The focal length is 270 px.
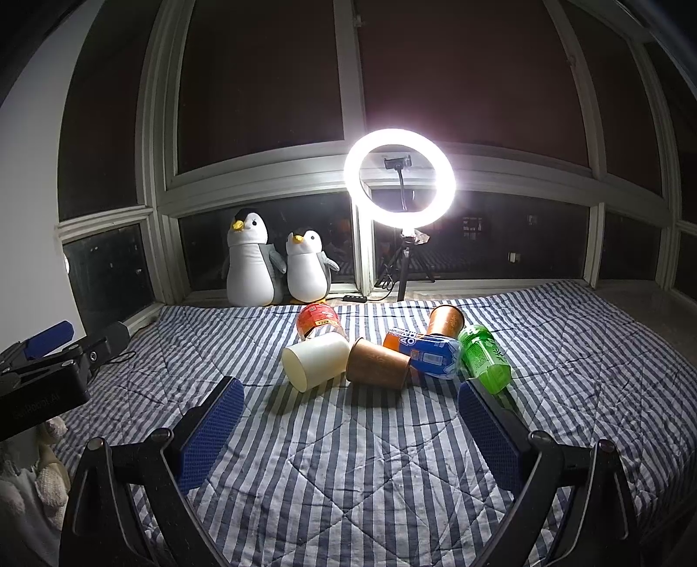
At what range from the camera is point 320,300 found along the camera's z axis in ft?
2.581

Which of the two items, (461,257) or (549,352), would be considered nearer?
(549,352)

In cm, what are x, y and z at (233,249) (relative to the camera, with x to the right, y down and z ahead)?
(-33.5, -15.3, 71.7)

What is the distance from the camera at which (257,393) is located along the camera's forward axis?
1.341 feet

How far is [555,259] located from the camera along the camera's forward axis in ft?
2.536

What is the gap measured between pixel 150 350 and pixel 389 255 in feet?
2.363

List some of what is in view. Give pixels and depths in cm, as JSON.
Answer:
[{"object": "striped blanket", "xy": [348, 470], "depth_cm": 26.8}, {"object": "toppled brown cup", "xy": [378, 362], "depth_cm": 38.5}, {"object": "cream cup", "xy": [314, 361], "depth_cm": 39.3}]

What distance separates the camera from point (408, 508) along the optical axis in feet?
0.702

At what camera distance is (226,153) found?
700 millimetres

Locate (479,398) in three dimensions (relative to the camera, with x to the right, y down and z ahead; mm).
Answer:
(53, 39, 96)

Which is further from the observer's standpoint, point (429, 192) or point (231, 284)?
point (231, 284)

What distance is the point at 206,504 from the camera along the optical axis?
0.207m

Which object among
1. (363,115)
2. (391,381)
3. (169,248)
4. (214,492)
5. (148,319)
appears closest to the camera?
(214,492)

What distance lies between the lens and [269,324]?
63.9cm

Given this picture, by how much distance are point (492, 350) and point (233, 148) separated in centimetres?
87.6

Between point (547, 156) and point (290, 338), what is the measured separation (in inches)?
38.28

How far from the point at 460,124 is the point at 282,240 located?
0.661 meters

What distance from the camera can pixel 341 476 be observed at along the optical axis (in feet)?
0.855
